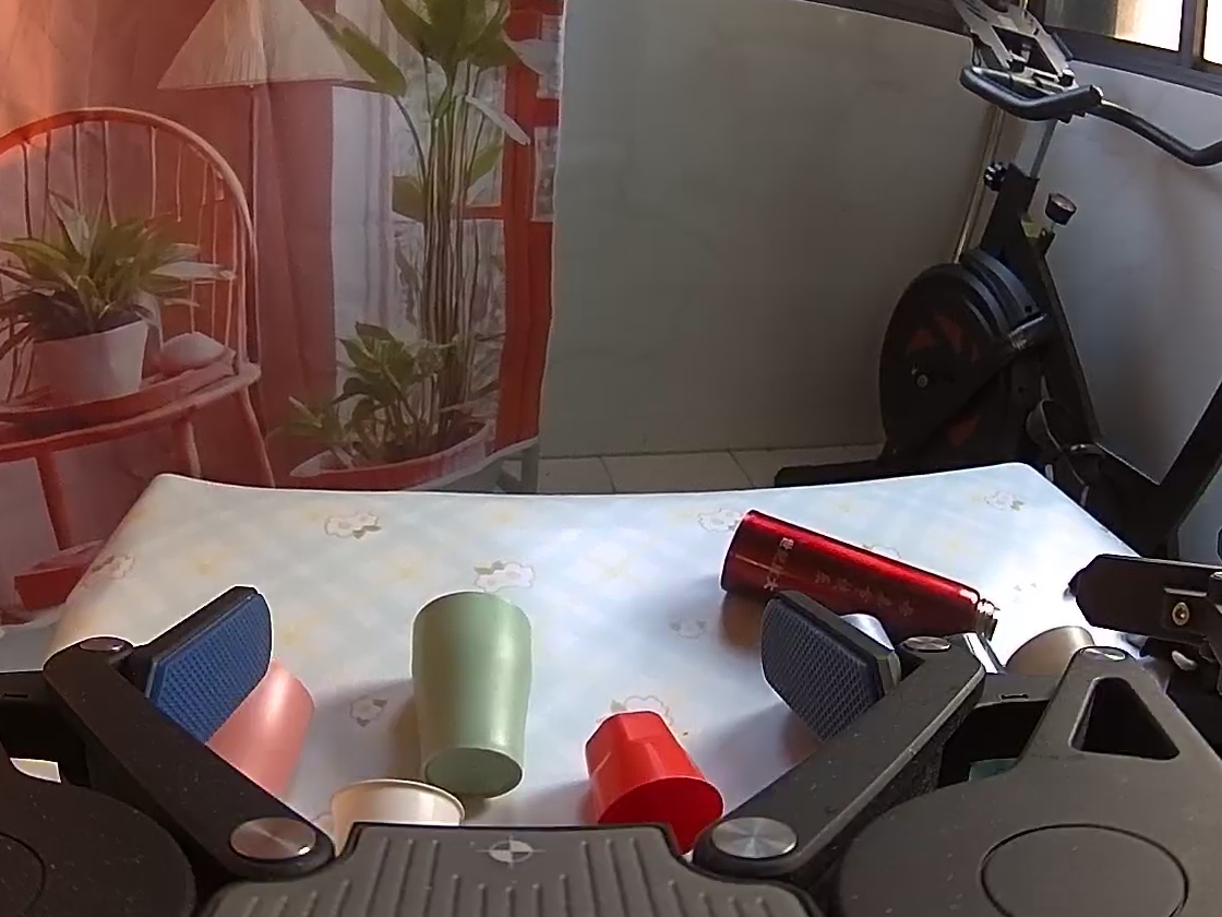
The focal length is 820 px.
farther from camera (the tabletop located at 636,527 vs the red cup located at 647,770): the tabletop
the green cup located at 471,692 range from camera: 0.40 meters
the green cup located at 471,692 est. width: 0.06 meters
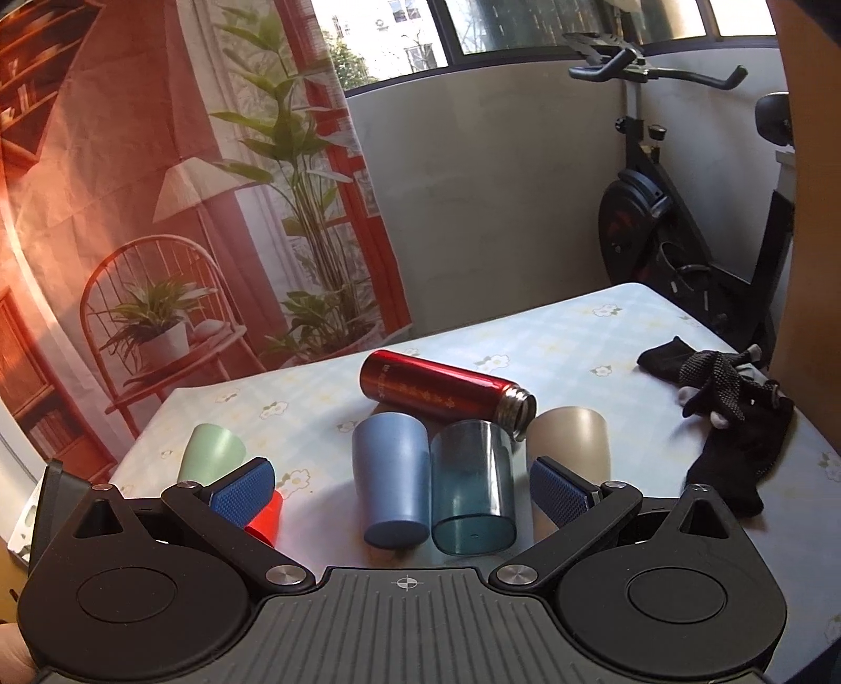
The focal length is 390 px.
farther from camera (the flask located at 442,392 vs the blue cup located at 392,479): the flask
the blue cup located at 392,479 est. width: 0.06 meters
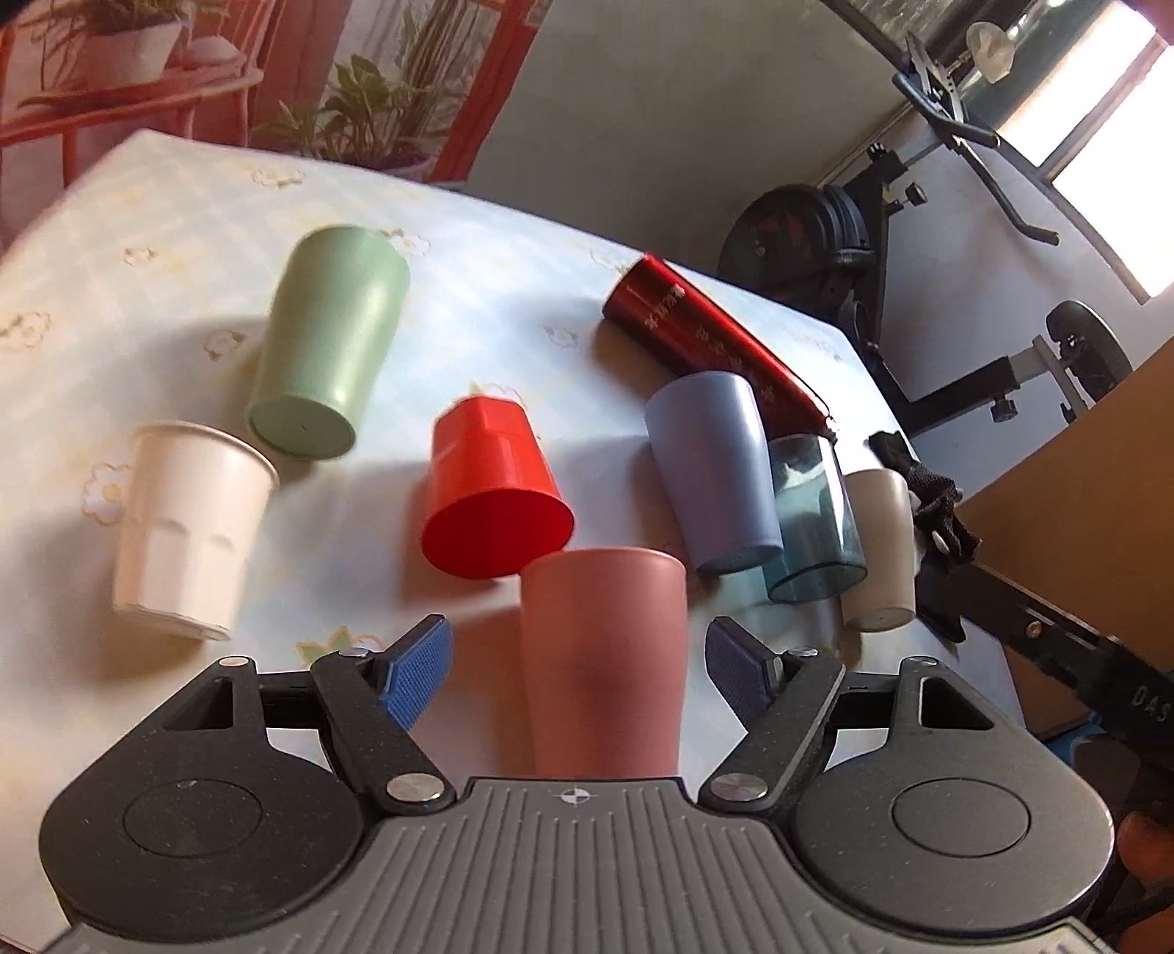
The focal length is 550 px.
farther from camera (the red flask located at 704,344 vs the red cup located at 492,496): the red flask
